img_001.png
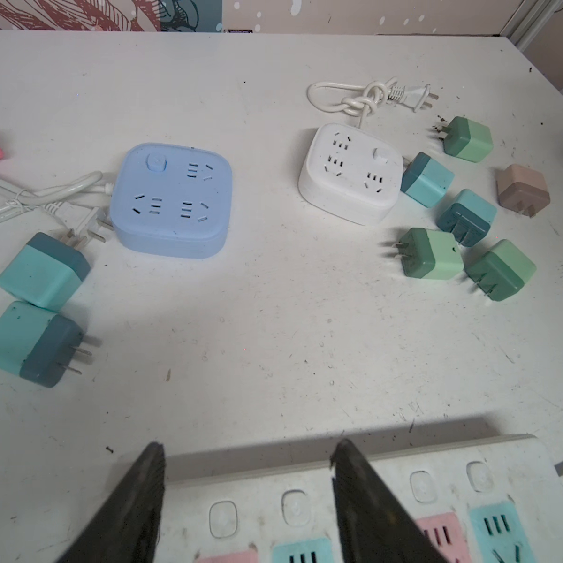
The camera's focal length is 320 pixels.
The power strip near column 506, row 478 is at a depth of 8.2 in.
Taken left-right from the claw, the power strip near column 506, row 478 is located 6.8 in right.
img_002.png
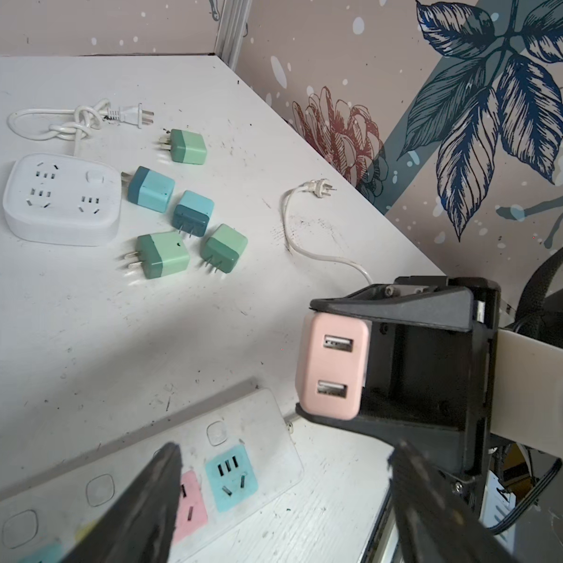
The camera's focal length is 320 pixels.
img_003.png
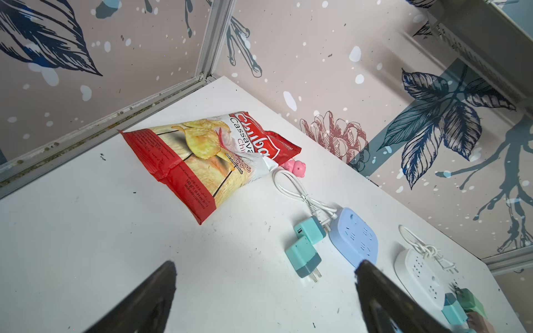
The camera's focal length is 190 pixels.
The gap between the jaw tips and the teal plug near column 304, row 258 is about 8.9 in.
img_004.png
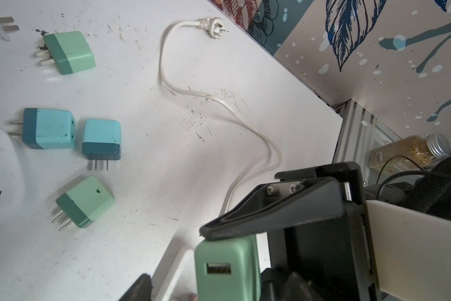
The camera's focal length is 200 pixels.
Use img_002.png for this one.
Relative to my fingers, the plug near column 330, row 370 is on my right.
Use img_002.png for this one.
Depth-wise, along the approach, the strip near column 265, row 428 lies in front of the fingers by 5.1 in.
